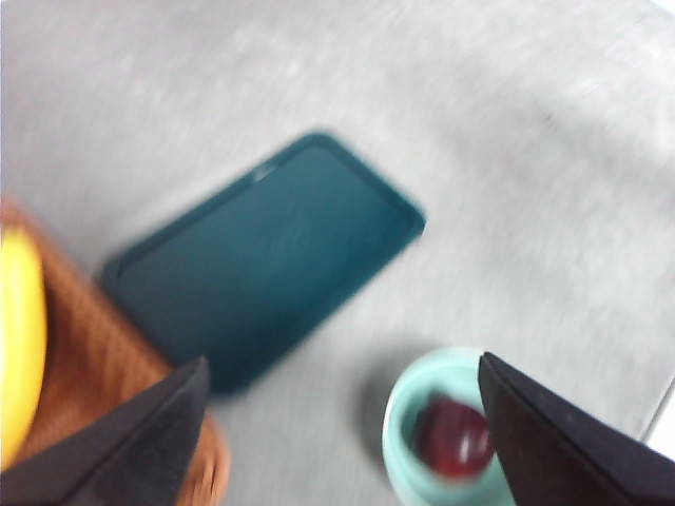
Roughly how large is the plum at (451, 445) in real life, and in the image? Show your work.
True size ≈ 5.3 cm
Opposite edges: (436, 473), (473, 408)
Size in the image = sqrt((473 - 436)^2 + (473 - 408)^2) = 75 px
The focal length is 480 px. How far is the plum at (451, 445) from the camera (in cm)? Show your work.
Distance from the camera = focal length * true size / size in the image = 480 * 5.3 / 75 = 33.9 cm
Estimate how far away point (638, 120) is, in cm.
59.3
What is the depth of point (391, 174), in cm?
49.7
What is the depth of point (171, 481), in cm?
10.2
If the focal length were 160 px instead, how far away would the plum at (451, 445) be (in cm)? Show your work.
Distance from the camera = focal length * true size / size in the image = 160 * 5.3 / 75 = 11.3 cm
